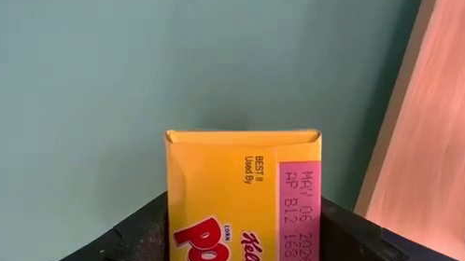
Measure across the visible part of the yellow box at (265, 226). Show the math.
Actual size ≈ 4.2 cm
Endpoints: (169, 227), (318, 226)
Size in the image = sqrt((318 - 169)^2 + (227 - 226)^2) = 149 px
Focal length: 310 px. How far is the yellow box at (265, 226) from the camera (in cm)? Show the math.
Depth = focal length * actual size / size in the image = 310 * 4.2 / 149 = 8.7 cm
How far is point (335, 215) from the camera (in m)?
0.084
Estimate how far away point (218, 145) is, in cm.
8.5
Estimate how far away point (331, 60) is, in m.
0.218
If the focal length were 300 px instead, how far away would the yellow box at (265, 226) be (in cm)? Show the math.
Depth = focal length * actual size / size in the image = 300 * 4.2 / 149 = 8.5 cm
